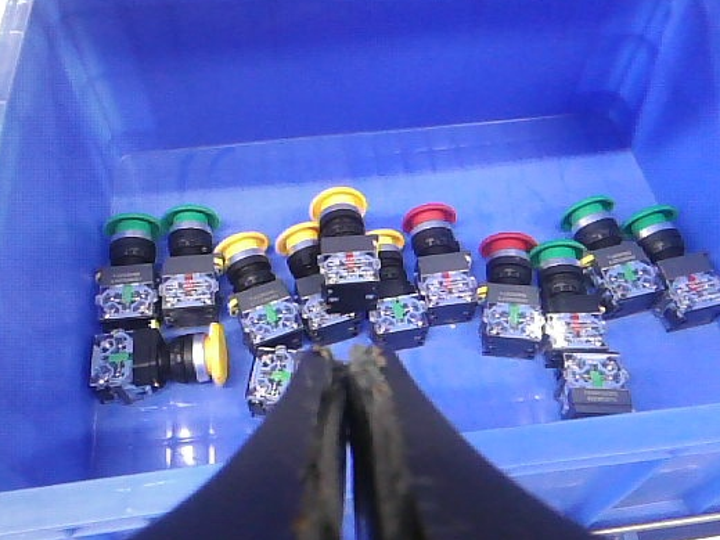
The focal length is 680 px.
**Question:** Quick one: depth of pixel (110,20) in metres?
**Answer:** 0.414 meters

**Question:** Distance of pixel (529,454) from the lens in metres?
**Answer:** 0.243 meters

**Question:** Roughly how far is pixel (508,220) from pixel (230,490) in the actual scene in metres?
**Answer:** 0.444 meters

